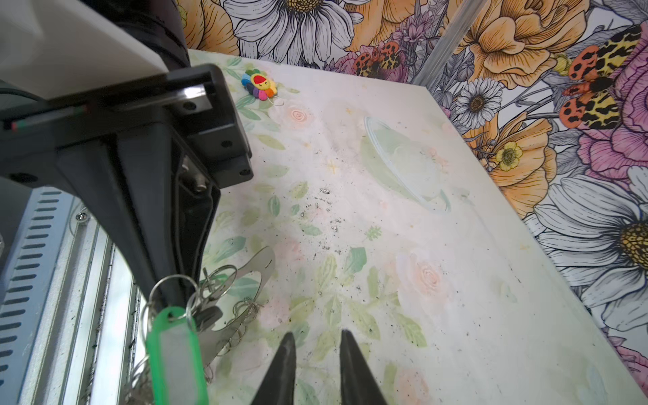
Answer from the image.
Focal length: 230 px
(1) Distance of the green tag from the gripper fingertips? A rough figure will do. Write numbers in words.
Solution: Five centimetres.
